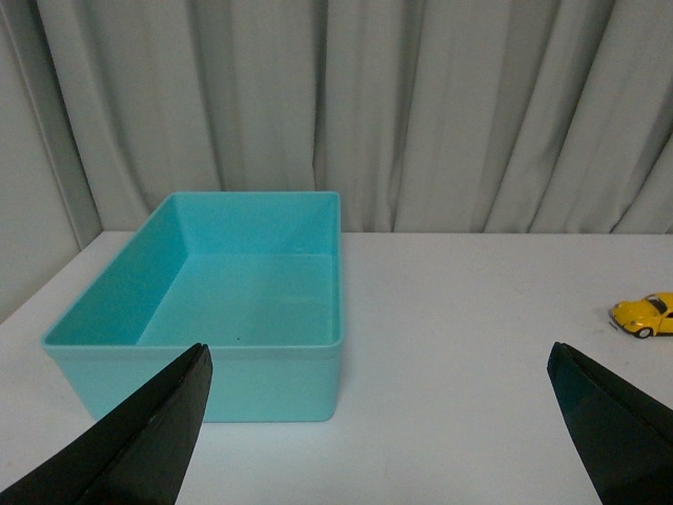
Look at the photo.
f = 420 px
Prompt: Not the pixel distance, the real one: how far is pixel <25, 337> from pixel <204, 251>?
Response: Approx. 9.5 inches

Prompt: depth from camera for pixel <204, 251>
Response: Approx. 24.6 inches

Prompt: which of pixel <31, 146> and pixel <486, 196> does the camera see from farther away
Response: Pixel <486, 196>

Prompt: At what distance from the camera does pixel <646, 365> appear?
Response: Approx. 17.8 inches

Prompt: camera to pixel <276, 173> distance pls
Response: Approx. 24.1 inches

